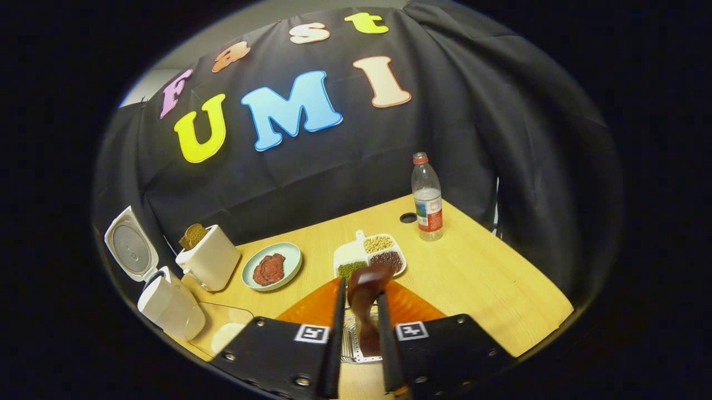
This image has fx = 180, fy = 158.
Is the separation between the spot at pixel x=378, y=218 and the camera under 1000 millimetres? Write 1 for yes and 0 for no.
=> 1
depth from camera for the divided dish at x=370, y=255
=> 392 millimetres.
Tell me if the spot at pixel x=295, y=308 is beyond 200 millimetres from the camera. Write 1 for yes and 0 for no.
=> 0
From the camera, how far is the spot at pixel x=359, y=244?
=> 442 millimetres.
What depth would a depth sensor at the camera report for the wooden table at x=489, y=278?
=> 234 millimetres.
